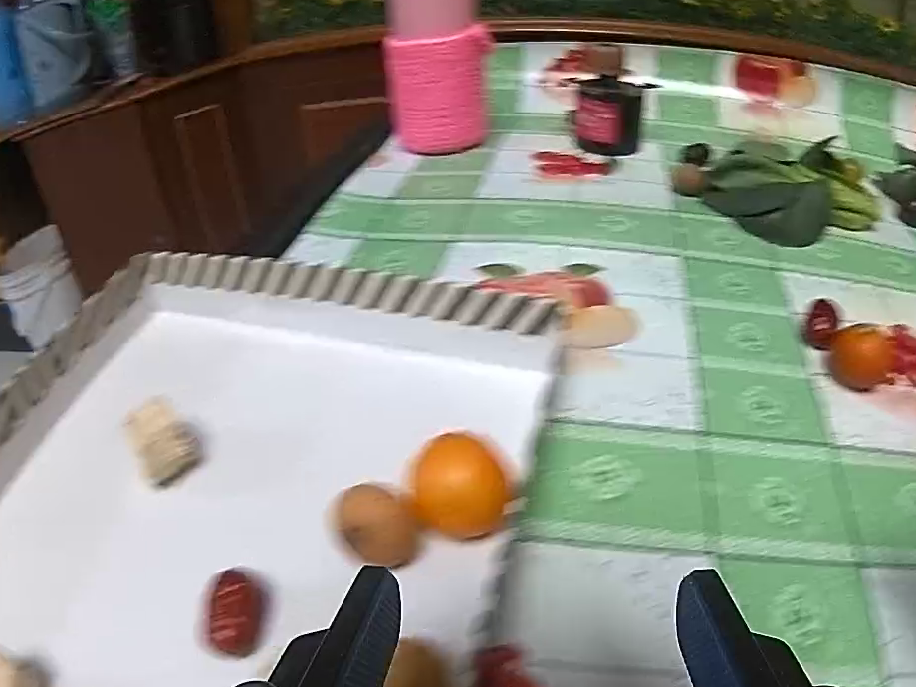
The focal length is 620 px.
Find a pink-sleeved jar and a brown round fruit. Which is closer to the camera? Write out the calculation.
Pink-sleeved jar: at (435, 55), depth ≈ 39.4 cm
Brown round fruit: at (373, 523), depth ≈ 18.1 cm
Depths: 18.1 < 39.4
Answer: brown round fruit
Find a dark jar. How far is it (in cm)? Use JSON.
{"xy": [609, 114], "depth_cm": 43.4}
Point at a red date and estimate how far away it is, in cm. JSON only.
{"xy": [234, 611], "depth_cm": 16.5}
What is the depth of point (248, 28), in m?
1.05
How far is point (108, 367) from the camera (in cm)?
25.3
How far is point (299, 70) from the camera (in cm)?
110.3
